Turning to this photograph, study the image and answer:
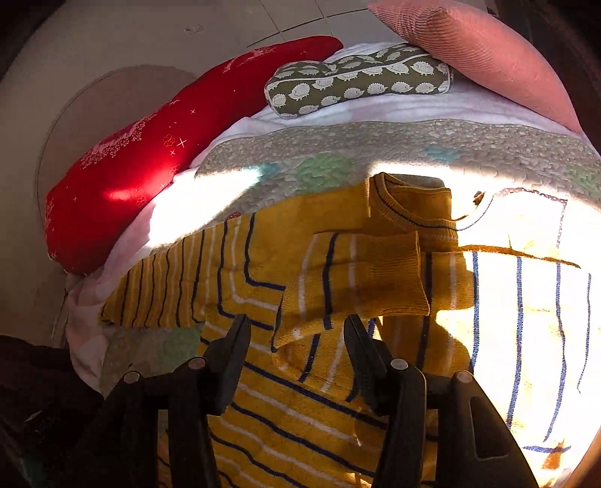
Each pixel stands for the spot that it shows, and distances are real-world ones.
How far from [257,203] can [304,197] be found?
8.0 centimetres

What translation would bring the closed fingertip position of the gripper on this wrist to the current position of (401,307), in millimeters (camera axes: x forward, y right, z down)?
(6, 66, -5)

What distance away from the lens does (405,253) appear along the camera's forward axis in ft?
0.488

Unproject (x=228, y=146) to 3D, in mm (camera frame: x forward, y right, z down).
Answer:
(439, -146, -242)

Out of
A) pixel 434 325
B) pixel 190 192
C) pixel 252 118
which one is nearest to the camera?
pixel 434 325

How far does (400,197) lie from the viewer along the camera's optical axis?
0.199m

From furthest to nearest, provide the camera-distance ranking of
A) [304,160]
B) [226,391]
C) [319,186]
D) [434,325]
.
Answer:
1. [304,160]
2. [319,186]
3. [434,325]
4. [226,391]

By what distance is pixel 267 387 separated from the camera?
0.163m

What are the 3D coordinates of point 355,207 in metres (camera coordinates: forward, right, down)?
(0.223, 0.060, -0.052)

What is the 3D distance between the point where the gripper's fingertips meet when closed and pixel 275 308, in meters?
0.075

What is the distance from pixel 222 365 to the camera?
0.076 m

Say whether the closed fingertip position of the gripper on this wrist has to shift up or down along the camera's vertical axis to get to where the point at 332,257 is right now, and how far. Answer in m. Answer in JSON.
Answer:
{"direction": "up", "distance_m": 0.037}

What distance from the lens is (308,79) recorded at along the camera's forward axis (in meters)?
0.353

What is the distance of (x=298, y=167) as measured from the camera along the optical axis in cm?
30.9

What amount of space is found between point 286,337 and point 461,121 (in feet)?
1.224

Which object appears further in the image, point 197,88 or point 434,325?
point 197,88

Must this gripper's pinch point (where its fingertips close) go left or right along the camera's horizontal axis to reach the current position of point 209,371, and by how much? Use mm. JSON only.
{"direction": "left", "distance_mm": 33}

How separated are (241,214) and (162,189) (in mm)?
396

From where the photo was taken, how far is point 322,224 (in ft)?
0.754

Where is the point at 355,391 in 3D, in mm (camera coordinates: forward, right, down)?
(137, 41, 91)

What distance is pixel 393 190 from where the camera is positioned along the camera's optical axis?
204 millimetres

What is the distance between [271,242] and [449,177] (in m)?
0.209

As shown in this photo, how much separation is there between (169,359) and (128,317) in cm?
13.7

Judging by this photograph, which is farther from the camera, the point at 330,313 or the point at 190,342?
the point at 190,342

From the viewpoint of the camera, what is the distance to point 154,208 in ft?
1.645

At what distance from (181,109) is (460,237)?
0.632 m

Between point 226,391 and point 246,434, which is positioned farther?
point 246,434
